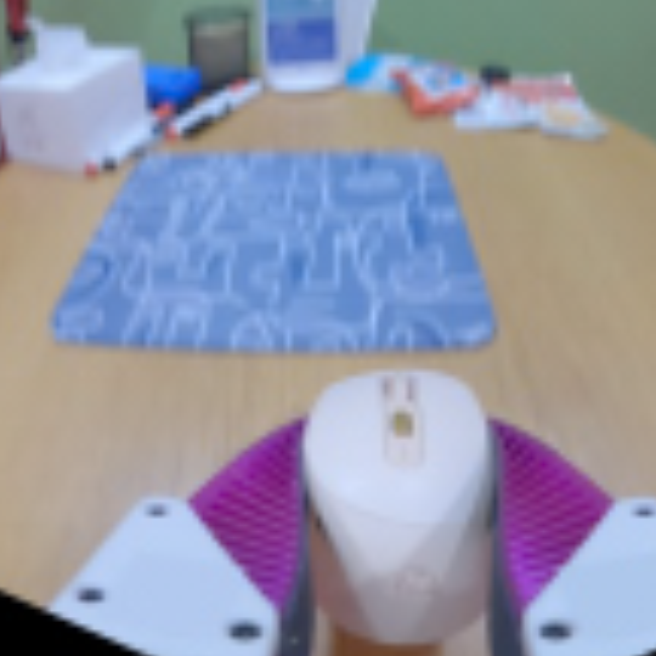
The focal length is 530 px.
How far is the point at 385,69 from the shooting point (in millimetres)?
662

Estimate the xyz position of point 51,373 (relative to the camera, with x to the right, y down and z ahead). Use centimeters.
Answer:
(-17.8, 3.6, 30.8)

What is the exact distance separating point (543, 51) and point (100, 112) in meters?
1.283

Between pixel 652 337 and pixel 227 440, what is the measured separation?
28.1 centimetres

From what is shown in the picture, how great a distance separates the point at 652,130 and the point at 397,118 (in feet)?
4.423

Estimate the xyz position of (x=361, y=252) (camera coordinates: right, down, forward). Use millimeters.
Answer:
(24, -55, 382)

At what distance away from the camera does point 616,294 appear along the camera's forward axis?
0.349m

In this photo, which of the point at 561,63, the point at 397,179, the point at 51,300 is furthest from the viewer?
the point at 561,63

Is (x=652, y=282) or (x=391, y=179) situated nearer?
(x=652, y=282)

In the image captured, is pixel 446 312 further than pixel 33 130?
No

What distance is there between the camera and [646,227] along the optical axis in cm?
40.5

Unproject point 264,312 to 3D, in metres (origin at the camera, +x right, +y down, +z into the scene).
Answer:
(-0.041, -0.009, 0.341)

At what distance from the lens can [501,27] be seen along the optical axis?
1.221m

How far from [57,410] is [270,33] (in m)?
0.499

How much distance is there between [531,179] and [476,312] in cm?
20.6

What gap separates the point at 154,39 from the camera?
1282 mm

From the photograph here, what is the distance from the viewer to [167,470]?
26.5 centimetres

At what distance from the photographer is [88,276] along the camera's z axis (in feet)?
1.207

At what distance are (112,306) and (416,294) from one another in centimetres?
20.7

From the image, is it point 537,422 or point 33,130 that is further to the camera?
point 33,130

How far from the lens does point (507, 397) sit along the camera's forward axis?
29.3 cm

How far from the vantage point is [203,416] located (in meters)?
0.290

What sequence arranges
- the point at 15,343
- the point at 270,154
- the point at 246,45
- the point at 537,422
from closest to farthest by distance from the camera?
the point at 537,422 → the point at 15,343 → the point at 270,154 → the point at 246,45
